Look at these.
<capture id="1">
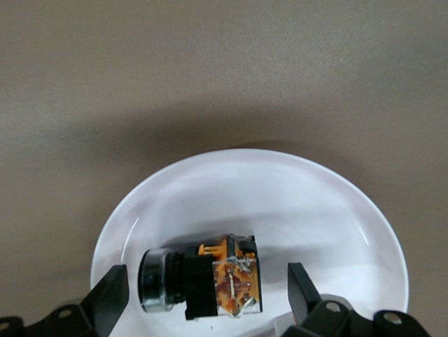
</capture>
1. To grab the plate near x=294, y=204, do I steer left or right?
right
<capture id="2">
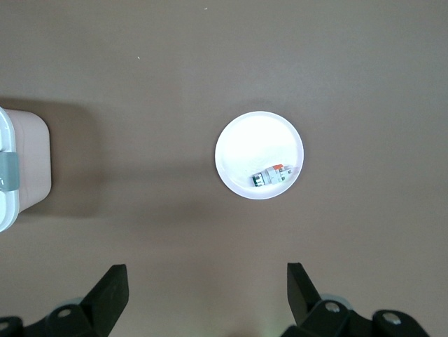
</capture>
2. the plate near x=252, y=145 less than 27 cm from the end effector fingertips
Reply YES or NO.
NO.
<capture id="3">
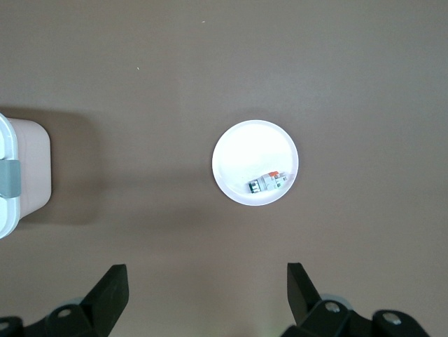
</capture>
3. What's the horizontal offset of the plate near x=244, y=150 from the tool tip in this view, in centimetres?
right 5.8
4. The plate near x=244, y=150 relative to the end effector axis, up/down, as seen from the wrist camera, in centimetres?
up 5.1
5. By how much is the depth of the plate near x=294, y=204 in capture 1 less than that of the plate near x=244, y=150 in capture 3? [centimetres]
43.3
